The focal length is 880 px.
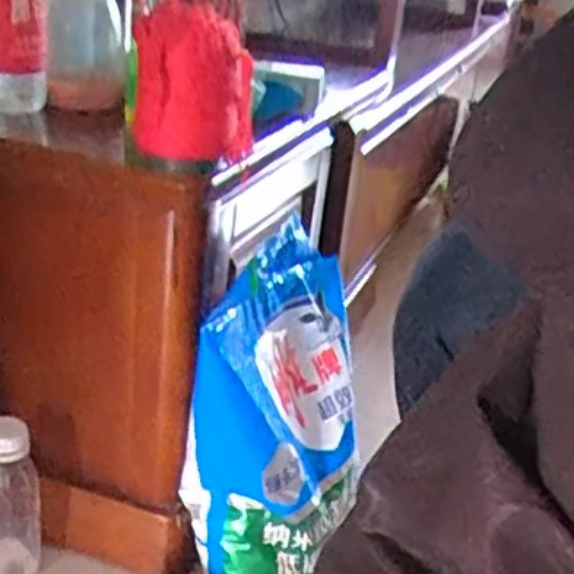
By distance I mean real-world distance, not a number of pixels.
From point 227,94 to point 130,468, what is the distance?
339mm

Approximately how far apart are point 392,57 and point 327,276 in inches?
27.41

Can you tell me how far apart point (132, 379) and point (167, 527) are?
144 mm

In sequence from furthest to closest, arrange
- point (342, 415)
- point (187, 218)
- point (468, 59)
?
1. point (468, 59)
2. point (342, 415)
3. point (187, 218)

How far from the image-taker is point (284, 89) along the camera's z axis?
0.859 m

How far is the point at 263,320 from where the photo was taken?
0.736 meters

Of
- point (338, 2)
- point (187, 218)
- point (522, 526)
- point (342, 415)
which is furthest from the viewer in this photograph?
point (338, 2)

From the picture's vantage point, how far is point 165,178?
2.207 ft

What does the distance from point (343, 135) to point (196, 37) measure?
49.9 centimetres

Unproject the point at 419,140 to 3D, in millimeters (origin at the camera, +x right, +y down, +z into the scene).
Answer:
(257, -280, 1766)

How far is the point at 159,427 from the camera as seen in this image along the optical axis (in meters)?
0.782

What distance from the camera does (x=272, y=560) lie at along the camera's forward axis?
2.421ft

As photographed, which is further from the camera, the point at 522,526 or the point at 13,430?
the point at 13,430

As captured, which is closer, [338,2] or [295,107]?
[295,107]

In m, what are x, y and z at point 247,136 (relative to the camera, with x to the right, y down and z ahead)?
(-0.031, -0.114, 0.694)

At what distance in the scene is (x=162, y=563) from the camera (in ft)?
2.566

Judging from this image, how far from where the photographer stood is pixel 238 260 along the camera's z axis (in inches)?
34.45

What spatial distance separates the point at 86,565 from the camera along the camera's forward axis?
0.760 m

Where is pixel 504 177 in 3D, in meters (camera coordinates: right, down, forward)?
(0.057, -0.028, 0.239)

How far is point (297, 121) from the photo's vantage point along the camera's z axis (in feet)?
2.820

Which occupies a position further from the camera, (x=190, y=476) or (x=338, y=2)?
(x=338, y=2)

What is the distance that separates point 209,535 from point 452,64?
4.161 ft

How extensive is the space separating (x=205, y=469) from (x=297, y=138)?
0.341 m
